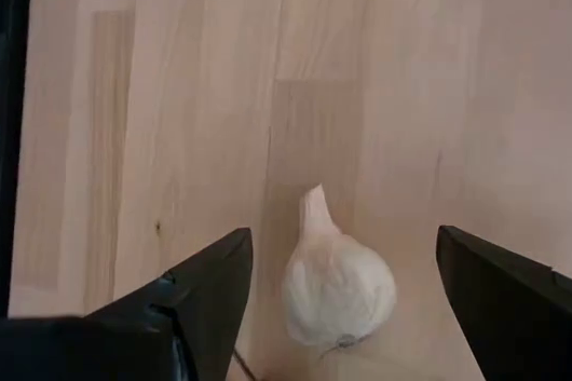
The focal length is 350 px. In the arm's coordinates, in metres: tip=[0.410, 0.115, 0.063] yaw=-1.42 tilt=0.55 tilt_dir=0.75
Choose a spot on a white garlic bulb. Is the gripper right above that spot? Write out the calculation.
White garlic bulb: at (340, 287)
Where the gripper would land: (362, 239)
Gap right in the image ≈ -0.005 m
Gap up in the image ≈ -0.015 m
Image right, in the arm's axes = (cos(yaw), sin(yaw)) = (cos(-1.42), sin(-1.42)) = (0.150, -0.989)
Image up, in the arm's axes = (-sin(yaw), cos(yaw)) = (0.989, 0.150)
Move = gap right × image right + gap up × image up = -0.005 × (0.150, -0.989) + (-0.015) × (0.989, 0.150) = (-0.016, 0.003) m
Target = tip + move = (0.410, 0.115) + (-0.016, 0.003) = (0.394, 0.118) m
Distance to move = √((-0.016)² + 0.003²) = 0.016 m
Lined up (within 0.02 m)? 0.016 < 0.02, so yes
